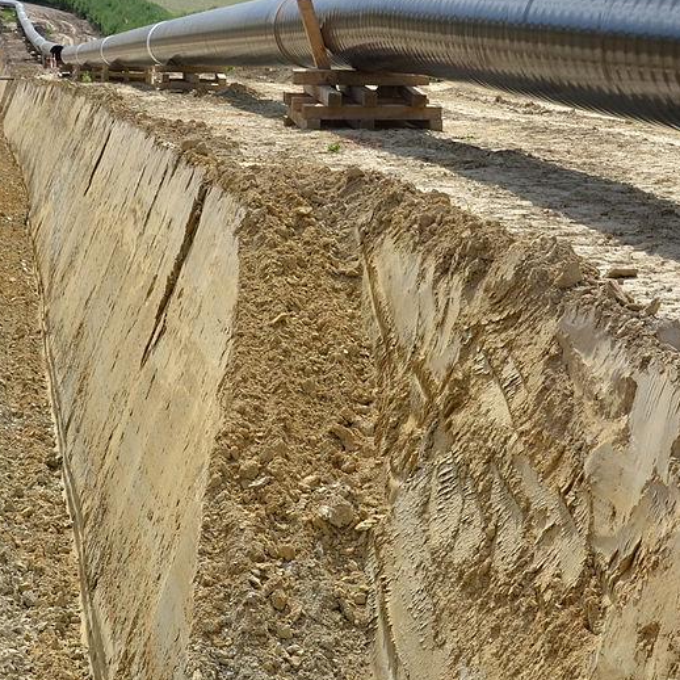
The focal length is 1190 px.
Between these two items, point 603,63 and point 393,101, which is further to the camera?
point 393,101

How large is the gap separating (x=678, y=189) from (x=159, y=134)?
18.3 feet

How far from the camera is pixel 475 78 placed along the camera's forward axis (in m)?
10.6

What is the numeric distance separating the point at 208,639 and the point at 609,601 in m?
2.22

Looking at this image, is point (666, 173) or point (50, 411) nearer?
point (666, 173)

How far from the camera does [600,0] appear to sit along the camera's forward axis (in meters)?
8.20

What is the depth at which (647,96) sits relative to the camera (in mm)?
7926

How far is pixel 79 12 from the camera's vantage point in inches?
2096

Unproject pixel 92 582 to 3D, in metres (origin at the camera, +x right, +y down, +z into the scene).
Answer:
(-1.71, 1.67, 8.34)

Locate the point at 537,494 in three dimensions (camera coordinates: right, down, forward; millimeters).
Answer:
(868, 676, 5245)

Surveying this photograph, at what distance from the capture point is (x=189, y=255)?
9.12 metres

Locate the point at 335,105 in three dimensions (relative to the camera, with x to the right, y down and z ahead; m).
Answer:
(-0.05, -2.52, 12.67)

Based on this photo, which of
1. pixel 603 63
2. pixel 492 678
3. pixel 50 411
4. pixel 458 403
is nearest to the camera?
pixel 492 678

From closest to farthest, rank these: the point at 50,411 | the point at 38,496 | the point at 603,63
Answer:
the point at 603,63 → the point at 38,496 → the point at 50,411

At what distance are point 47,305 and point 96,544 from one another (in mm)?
6320

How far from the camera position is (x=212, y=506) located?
639 centimetres

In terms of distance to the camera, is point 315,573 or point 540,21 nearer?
point 315,573

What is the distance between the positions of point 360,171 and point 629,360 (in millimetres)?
4142

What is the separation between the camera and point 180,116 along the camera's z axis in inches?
587

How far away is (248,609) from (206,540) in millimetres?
453

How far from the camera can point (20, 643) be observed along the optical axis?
7.96 meters

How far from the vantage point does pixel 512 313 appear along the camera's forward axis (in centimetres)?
602

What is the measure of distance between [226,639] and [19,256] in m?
12.0
